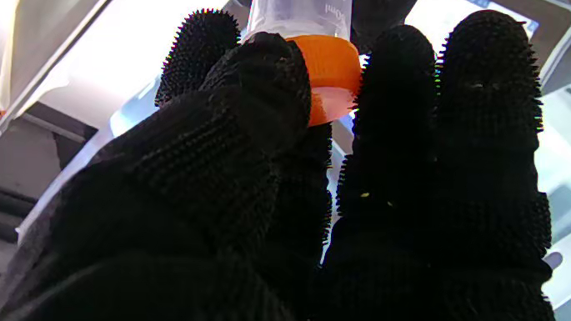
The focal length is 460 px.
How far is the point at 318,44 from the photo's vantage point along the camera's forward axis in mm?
110

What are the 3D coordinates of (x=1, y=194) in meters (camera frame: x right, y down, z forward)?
(-1.608, 0.193, 2.463)

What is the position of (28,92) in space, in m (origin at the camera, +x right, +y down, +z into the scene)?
(-0.811, -0.212, 1.360)

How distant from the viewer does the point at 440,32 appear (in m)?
0.76

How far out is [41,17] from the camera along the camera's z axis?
1587 millimetres

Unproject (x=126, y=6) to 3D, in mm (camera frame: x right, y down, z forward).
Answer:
(-536, -518, 1457)

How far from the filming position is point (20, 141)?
2.87 meters

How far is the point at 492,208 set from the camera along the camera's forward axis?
10.3 centimetres

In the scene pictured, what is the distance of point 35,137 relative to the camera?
2.96 meters

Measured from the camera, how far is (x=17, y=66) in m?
1.51

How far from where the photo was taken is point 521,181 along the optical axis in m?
0.10

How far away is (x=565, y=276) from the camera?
0.55 m
